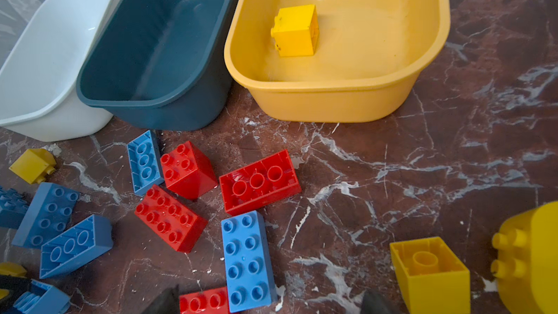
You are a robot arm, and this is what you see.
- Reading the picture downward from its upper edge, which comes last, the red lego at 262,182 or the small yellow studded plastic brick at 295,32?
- The red lego.
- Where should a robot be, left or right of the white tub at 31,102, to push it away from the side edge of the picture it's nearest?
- Left.
